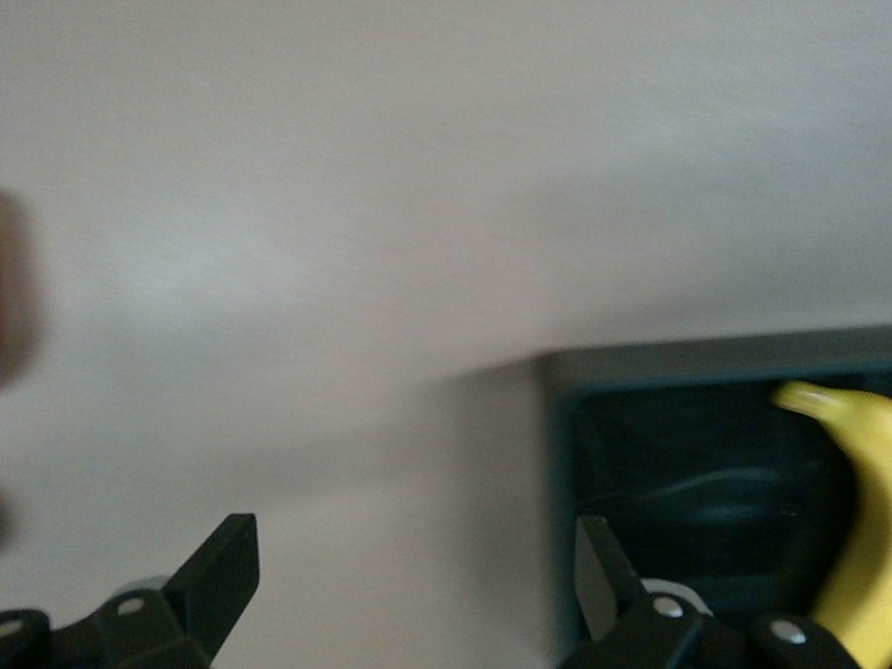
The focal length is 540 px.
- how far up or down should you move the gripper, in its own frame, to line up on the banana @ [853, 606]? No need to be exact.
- You'd move 11 cm down.
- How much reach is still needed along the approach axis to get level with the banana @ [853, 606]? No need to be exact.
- 14 cm from the fingertips.
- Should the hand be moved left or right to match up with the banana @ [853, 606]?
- It's right for the banana @ [853, 606].
